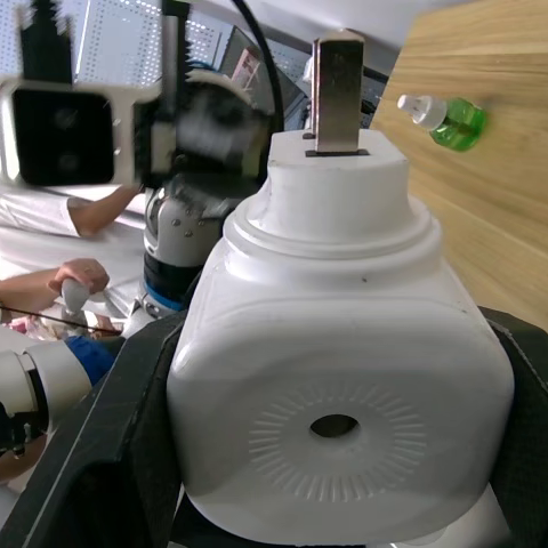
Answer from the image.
Question: Depth estimate for the white cap @ 428,111, please.
Answer: In camera coordinates, the white cap @ 428,111 has a depth of 41.6 centimeters.

Question: Give me the longest visible dimension of the white cap @ 428,111.
Answer: At its longest, the white cap @ 428,111 measures roughly 4.6 centimeters.

Question: What's the depth to the green bottle?
Answer: From where the picture was taken, the green bottle is about 41.6 centimeters away.

Question: What would you say the width of the white cap @ 428,111 is?
Answer: Width-wise, the white cap @ 428,111 comes in at 2.7 centimeters.

Question: Measure the straight-line distance from the green bottle @ 453,122 to the white cap @ 428,111.
Answer: A straight line from the green bottle @ 453,122 to the white cap @ 428,111 would be 2.6 centimeters long.

